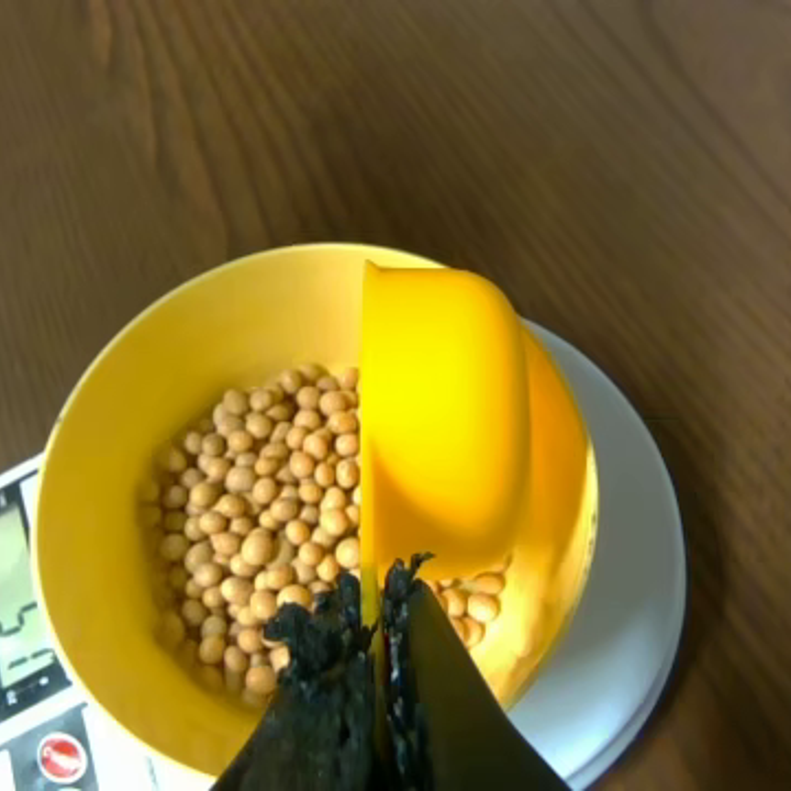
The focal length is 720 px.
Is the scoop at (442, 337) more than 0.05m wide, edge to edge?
no

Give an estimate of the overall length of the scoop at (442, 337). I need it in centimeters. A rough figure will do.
5cm

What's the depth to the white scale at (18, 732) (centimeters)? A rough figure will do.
19cm

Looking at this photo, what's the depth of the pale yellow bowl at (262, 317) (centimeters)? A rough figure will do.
19cm

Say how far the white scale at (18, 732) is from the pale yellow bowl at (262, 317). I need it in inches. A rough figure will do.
5in

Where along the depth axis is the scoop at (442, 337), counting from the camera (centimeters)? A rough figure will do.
12cm

